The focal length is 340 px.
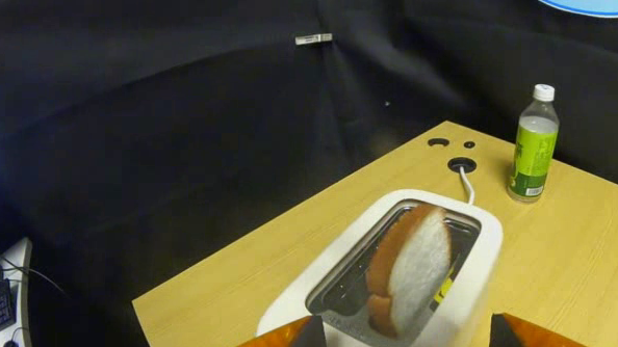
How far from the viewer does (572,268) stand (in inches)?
13.26

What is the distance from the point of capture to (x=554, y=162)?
0.573 metres

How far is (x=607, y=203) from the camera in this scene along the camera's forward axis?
1.396 ft

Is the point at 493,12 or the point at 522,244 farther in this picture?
the point at 493,12

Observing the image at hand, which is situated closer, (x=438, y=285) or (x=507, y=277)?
(x=438, y=285)

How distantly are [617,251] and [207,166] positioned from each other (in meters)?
0.855

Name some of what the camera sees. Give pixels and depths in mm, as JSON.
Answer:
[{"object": "green-labelled bottle", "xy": [535, 148], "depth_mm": 425}, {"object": "wooden table", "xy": [602, 289], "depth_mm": 290}]

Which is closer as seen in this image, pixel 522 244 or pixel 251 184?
pixel 522 244

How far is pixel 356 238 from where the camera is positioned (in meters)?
0.279

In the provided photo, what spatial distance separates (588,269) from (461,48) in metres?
0.592

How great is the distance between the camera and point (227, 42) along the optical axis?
73.9cm

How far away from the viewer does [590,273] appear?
31.9cm

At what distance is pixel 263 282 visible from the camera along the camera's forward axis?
17.85 inches

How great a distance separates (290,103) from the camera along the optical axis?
89.7cm

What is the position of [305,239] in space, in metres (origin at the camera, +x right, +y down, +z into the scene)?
(-0.008, 0.114, 0.514)

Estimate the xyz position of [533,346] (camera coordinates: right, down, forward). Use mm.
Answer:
(75, 73, 88)

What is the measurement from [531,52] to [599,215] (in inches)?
15.45

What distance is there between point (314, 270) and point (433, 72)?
0.701 m
